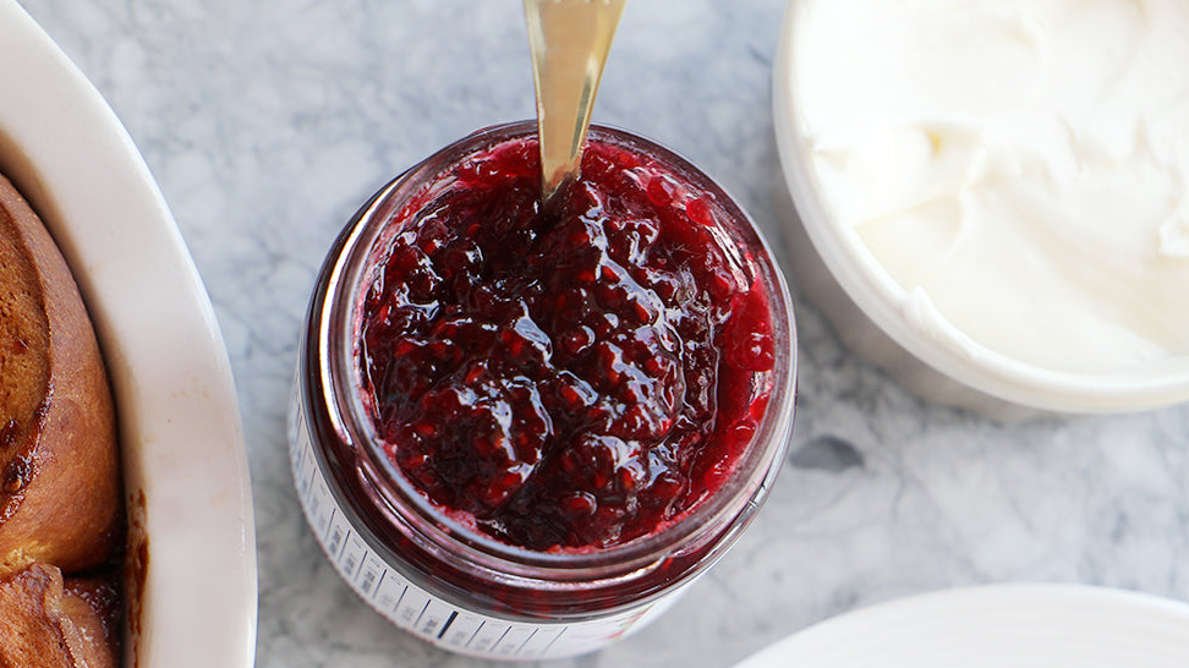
- So how far is the gold spoon at [574, 17] from the glass jam jar at [541, 392] (mm)? Use a full sentence.
- The distance separating the gold spoon at [574, 17] and the glass jam jar at [541, 392] is roughly 56 mm.
- What depth would a depth sensor at the camera report for the jam jar label at [429, 603] (mm)? Use a full sentence.
- The range from the camera to the jam jar label at [429, 603] is 356 mm.
- Exceeds 57 mm in width: the glass jam jar at [541, 392]? True or false?
- true
